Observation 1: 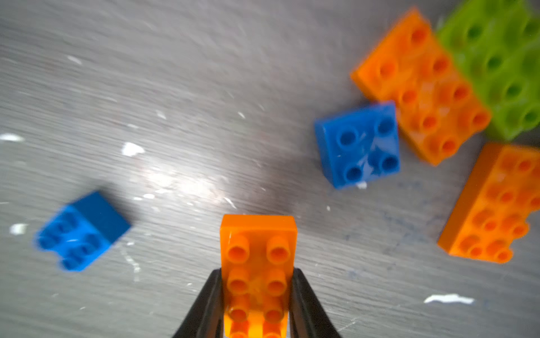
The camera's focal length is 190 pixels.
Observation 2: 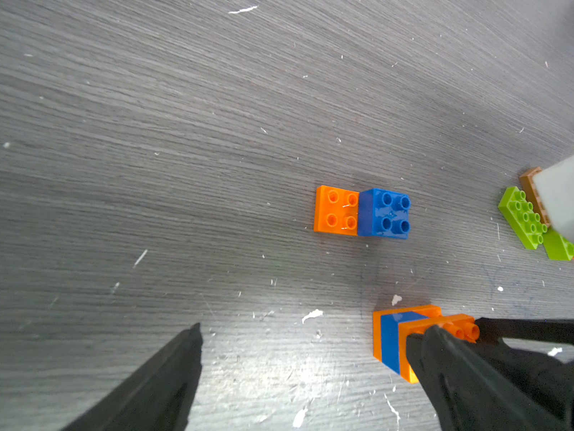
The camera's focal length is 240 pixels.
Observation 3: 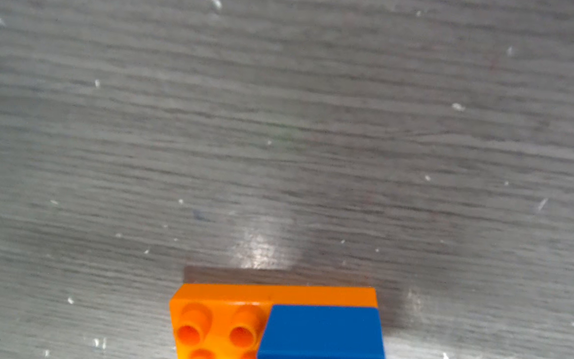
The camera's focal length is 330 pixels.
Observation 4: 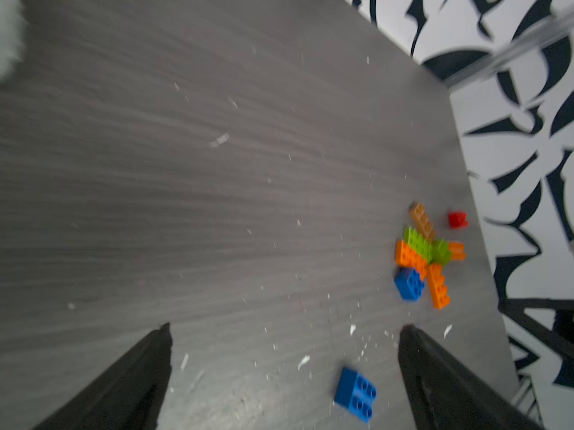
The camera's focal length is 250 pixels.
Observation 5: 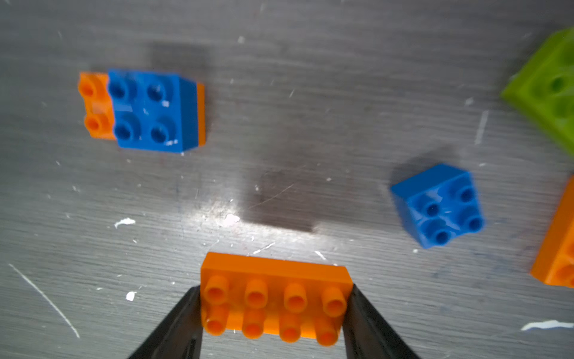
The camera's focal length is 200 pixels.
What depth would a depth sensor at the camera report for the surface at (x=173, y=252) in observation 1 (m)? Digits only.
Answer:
0.129
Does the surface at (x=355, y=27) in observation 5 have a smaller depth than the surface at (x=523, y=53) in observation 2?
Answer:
yes
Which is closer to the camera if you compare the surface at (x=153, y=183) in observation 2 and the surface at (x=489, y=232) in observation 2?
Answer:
surface at (x=153, y=183) in observation 2
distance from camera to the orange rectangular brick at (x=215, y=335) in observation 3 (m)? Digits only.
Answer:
0.100
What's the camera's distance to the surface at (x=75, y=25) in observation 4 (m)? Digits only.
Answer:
0.181
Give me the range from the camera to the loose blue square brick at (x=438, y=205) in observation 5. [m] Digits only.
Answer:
0.102
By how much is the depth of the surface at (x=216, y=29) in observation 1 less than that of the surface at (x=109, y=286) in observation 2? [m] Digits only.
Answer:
0.049
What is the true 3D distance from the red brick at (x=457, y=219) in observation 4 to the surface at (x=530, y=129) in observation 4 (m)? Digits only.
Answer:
0.341
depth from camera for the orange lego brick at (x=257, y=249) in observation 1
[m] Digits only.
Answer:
0.079
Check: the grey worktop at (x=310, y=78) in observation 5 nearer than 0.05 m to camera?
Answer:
no
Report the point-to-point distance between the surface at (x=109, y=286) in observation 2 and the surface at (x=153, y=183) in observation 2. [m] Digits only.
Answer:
0.057
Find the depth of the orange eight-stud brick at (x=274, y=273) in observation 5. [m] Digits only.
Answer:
0.081
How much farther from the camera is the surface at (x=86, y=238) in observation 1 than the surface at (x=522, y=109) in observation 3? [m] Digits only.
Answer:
0.027
